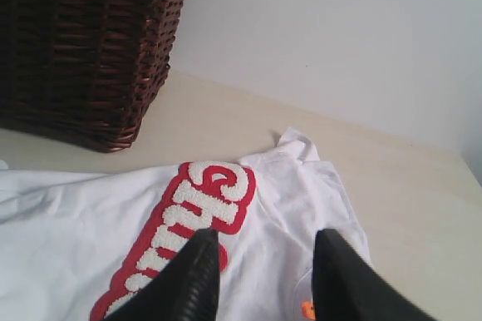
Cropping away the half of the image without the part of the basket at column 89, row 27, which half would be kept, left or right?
Left.

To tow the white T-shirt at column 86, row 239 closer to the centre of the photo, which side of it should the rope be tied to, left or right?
Right.

